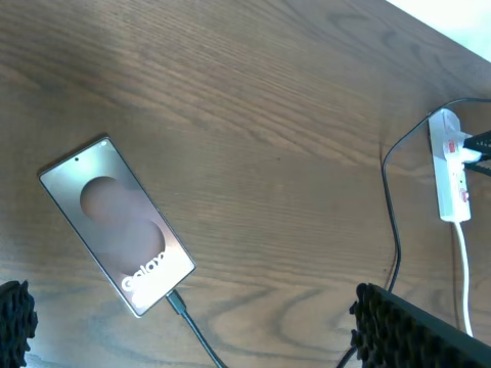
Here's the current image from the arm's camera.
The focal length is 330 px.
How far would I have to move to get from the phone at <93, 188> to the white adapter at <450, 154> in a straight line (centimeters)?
Approximately 59.9 cm

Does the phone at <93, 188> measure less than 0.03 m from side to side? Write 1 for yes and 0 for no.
0

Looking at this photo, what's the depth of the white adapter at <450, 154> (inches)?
Approximately 22.6 in

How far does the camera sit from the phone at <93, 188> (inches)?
Approximately 12.6 in

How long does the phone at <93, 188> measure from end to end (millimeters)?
Approximately 164 mm

